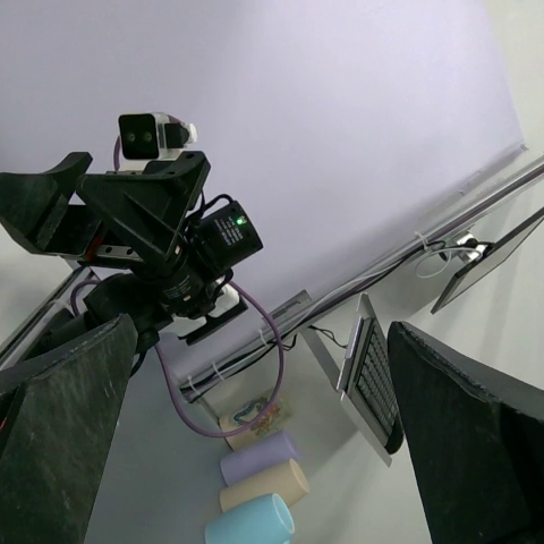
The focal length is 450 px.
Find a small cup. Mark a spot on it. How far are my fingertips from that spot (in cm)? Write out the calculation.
Where the fingertips would meet: pixel (259, 327), depth ≈ 14.9 cm
Small cup: pixel (274, 450), depth ≈ 78.1 cm
Ahead = object depth - fingertip depth = 78.1 - 14.9 = 63.2 cm
Right of the fingertips ≈ 0.2 cm
Down from the fingertips ≈ 29.2 cm
Distance = √(ahead² + right² + down²) = √(63.2² + 0.2² + 29.2²) = 69.6 cm
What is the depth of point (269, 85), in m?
0.758
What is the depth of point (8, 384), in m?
0.088
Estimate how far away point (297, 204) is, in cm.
83.2
